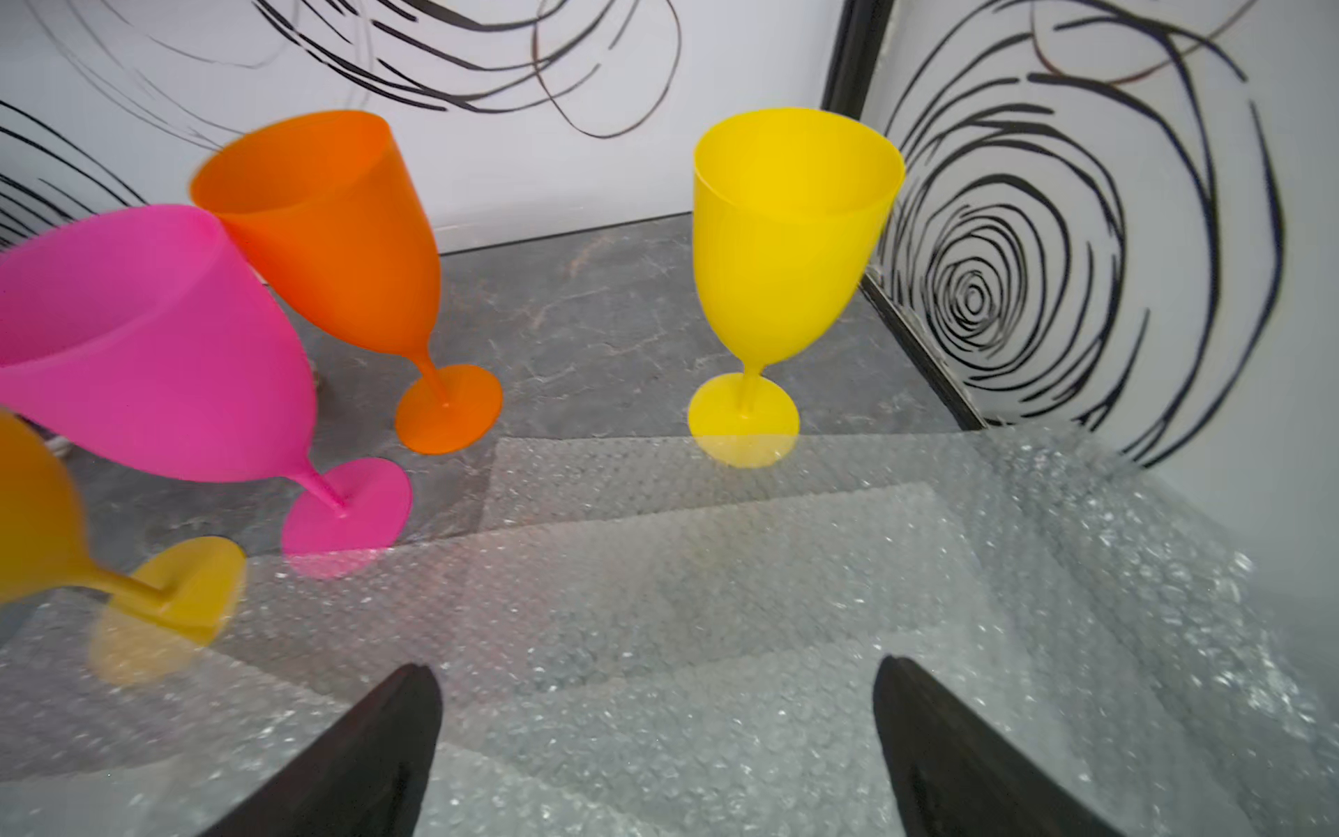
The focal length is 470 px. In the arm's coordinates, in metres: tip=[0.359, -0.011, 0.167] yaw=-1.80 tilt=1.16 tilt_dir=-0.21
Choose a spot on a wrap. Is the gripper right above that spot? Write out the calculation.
Wrap: at (653, 578)
Spot straight below the gripper: (673, 768)
Gap right in the image ≈ -0.009 m
Gap up in the image ≈ 0.080 m
Image right, in the arm's axes = (cos(yaw), sin(yaw)) = (cos(-1.80), sin(-1.80)) = (-0.227, -0.974)
Image up, in the arm's axes = (-sin(yaw), cos(yaw)) = (0.974, -0.227)
Move = gap right × image right + gap up × image up = -0.009 × (-0.227, -0.974) + 0.080 × (0.974, -0.227) = (0.080, -0.009) m
New position = tip + move = (0.359, -0.011) + (0.080, -0.009) = (0.439, -0.020) m
Distance to move = √(0.080² + (-0.009)²) = 0.081 m
Lined up (within 0.02 m)? 0.081 ≥ 0.02, so no
